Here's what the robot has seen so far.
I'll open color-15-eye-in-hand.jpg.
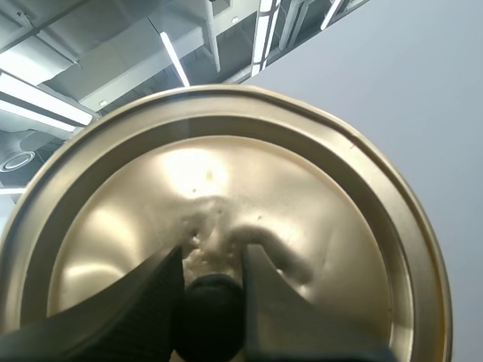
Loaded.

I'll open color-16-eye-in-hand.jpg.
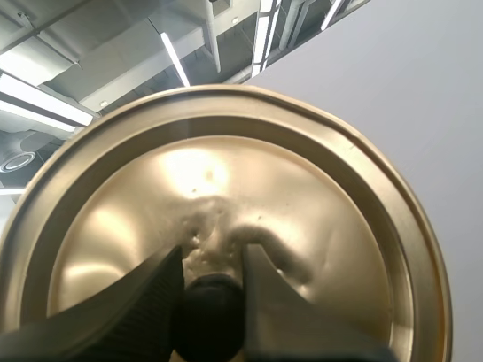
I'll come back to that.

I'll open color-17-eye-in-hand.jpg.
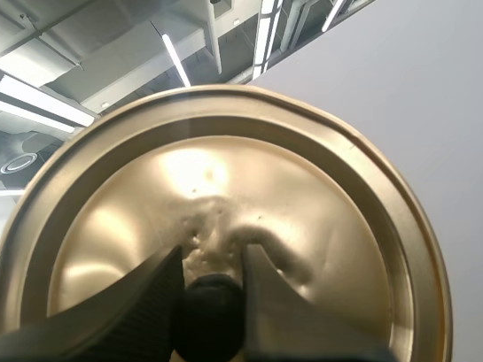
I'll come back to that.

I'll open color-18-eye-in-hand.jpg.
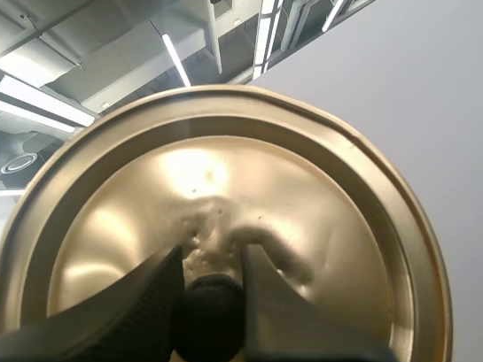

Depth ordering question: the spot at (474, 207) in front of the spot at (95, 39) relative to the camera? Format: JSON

{"estimate": true}

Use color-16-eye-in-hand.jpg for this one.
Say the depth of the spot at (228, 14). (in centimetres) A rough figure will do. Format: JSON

{"estimate_cm": 284}

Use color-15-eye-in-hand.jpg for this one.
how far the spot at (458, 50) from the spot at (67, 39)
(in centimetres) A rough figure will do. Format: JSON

{"estimate_cm": 247}

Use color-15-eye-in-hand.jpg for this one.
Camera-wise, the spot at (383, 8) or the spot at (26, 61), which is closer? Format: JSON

{"estimate": "spot at (383, 8)"}

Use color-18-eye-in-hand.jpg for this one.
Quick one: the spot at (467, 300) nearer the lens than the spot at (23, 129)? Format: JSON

{"estimate": true}

